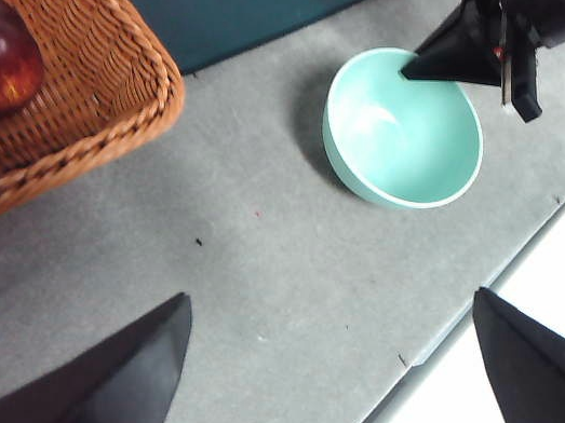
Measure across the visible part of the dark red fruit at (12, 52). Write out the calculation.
Physical size ≈ 5.5 cm
Opposite edges: (12, 8), (12, 112)
Size in the image = 112 − 8 = 104 px
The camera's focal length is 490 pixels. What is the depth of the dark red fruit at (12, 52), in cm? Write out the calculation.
Distance = focal length × physical size ÷ size in the image = 490 × 5.5 ÷ 104 = 25.9 cm
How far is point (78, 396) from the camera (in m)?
0.078
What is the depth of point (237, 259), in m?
0.318
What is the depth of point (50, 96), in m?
0.300
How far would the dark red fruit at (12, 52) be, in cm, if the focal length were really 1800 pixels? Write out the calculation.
Distance = focal length × physical size ÷ size in the image = 1800 × 5.5 ÷ 104 = 95.2 cm
